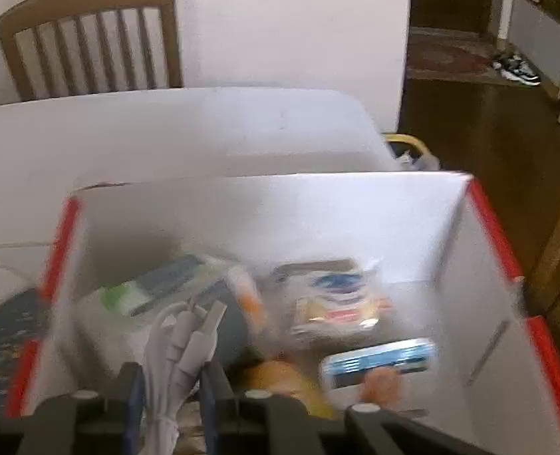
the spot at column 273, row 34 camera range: 116.8 centimetres
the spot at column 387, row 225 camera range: 34.2 centimetres
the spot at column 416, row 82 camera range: 216.4 centimetres
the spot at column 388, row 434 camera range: 8.4 centimetres
